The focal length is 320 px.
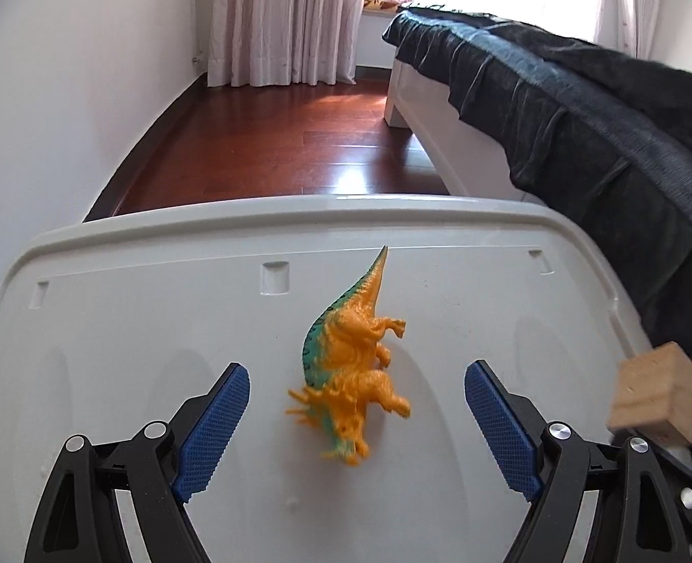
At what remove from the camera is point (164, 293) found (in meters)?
0.19

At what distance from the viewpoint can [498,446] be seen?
78 mm

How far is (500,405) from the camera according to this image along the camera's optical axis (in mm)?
82

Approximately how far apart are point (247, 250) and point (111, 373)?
0.431ft

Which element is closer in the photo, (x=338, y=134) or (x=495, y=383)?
(x=495, y=383)

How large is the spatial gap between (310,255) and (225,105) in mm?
1431

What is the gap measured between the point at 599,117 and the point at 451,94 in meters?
0.38

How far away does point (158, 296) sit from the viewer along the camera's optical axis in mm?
192

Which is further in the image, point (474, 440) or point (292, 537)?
point (474, 440)

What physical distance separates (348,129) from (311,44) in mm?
651

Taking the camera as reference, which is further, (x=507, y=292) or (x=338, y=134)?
(x=338, y=134)

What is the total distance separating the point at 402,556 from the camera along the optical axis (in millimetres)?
112

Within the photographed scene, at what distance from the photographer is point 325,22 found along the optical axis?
46.73 inches

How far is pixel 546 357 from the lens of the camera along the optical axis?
188 mm

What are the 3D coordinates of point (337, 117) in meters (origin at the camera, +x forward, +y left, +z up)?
(1.200, 0.040, 0.686)

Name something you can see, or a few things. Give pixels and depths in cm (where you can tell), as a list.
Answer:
- orange toy dinosaur (351,367): 14.4 cm
- white wall (47,105)
- block (655,395)
- white plastic lid (150,320): 18.0 cm
- dark blanket (613,121)

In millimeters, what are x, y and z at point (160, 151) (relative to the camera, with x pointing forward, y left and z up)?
(988, 717, 498)

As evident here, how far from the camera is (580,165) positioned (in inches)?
11.07
